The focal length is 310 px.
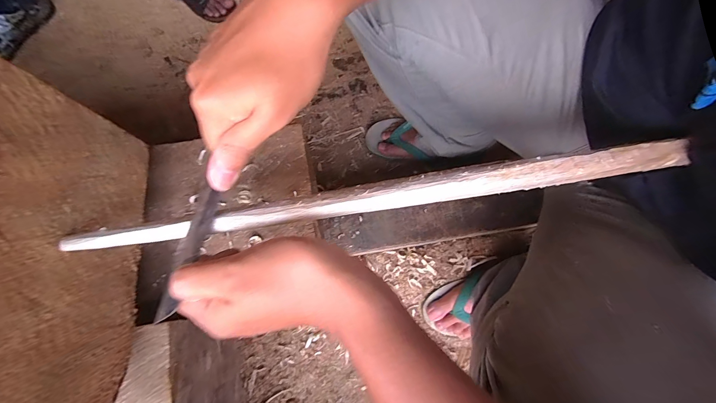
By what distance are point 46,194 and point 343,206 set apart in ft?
0.666

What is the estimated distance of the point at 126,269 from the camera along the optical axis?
262 millimetres

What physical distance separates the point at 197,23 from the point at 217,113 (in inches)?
35.36

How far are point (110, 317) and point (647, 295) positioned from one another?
1.371 ft

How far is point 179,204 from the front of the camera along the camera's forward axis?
1.132 ft

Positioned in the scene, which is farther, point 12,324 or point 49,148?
point 49,148

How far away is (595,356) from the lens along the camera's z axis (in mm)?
212

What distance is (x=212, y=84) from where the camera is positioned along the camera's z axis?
0.193 meters

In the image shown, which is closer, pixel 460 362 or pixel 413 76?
pixel 413 76

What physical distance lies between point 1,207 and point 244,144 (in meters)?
0.144

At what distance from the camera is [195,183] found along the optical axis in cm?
35.4

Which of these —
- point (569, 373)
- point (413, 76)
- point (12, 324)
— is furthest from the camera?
point (413, 76)

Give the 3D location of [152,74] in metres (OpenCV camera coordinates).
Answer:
(-0.552, -0.341, 0.830)

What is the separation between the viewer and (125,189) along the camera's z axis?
0.278m

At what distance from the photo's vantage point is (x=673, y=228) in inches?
10.28

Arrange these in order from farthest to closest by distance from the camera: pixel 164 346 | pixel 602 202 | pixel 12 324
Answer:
1. pixel 602 202
2. pixel 164 346
3. pixel 12 324

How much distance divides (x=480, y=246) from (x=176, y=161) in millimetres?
537

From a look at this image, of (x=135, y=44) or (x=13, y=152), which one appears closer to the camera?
(x=13, y=152)

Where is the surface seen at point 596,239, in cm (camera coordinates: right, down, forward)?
(23.2, 3.7, 30.0)

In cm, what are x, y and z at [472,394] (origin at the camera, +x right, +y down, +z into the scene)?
(6.0, 10.1, 16.1)

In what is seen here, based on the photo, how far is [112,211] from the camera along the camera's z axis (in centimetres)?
26.0

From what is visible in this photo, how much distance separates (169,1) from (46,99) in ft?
2.853

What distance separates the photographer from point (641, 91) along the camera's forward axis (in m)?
0.274
